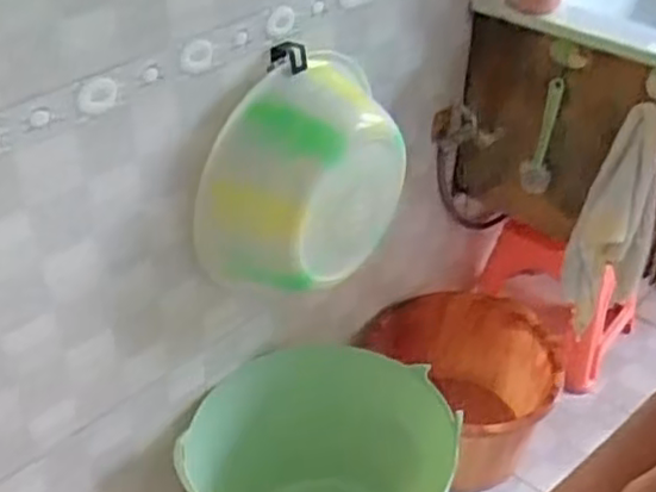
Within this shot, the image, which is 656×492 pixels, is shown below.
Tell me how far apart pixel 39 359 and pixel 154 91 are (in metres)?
0.372

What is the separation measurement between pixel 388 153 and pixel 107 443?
58.3cm

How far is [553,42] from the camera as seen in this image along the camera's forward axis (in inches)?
45.22

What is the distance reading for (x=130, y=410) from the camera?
3.846 feet

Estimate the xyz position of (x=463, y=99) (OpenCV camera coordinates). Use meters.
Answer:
(0.216, -0.234, 1.304)

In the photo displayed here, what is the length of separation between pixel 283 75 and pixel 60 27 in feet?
0.978

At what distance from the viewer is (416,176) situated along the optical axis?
1.369 meters

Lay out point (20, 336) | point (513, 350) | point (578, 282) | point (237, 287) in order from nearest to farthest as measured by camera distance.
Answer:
point (20, 336) < point (237, 287) < point (578, 282) < point (513, 350)

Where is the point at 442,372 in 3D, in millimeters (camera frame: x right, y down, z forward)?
(225, 249, 1615)

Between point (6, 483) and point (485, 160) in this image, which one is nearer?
point (6, 483)

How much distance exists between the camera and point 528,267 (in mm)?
1653

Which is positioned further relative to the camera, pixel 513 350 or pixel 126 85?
pixel 513 350

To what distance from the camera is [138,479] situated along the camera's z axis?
1281 mm

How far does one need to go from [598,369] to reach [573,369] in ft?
0.187

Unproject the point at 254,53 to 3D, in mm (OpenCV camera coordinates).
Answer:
(-88, -230, 966)

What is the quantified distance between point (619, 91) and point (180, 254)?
0.666 meters

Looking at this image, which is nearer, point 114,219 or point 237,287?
point 114,219

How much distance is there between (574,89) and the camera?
1.186m

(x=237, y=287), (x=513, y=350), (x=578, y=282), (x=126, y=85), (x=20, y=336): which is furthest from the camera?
(x=513, y=350)

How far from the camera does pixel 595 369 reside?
63.09 inches

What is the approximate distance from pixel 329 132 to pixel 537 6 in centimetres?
36.1

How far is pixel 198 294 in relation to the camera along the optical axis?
1.146m

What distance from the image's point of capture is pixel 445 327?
59.58 inches
